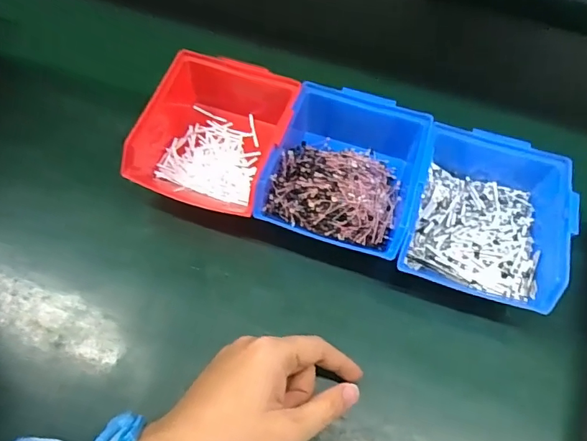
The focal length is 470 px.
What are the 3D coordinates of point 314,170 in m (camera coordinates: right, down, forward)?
(0.018, -0.043, 0.405)

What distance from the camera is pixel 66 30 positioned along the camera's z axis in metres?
0.549

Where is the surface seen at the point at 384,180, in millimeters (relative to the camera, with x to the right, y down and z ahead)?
(84, -36, 433)

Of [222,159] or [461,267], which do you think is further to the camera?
[222,159]

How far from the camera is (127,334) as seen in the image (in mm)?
375

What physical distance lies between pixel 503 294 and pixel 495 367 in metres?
0.059

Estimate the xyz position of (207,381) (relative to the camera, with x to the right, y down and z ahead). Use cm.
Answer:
(-5.6, 10.5, 30.8)

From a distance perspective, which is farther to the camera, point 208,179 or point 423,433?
point 208,179

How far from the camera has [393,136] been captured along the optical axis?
459mm

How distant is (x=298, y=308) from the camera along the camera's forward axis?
405 mm

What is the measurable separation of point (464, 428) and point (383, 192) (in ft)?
0.658

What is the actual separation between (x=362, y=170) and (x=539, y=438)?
25.2 cm

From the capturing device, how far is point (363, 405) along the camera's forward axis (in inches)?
14.24

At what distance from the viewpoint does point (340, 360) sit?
13.51 inches

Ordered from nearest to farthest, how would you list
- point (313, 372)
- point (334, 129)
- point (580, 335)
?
point (313, 372) < point (580, 335) < point (334, 129)

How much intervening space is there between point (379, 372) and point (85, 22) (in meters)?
0.521

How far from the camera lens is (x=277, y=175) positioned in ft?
1.323

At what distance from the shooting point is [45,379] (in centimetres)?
36.3

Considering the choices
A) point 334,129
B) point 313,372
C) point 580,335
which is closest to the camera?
point 313,372

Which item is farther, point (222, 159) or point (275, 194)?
point (222, 159)

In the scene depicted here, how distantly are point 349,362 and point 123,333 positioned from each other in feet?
0.590

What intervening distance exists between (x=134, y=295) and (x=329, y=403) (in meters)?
0.184

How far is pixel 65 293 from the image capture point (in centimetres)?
38.2
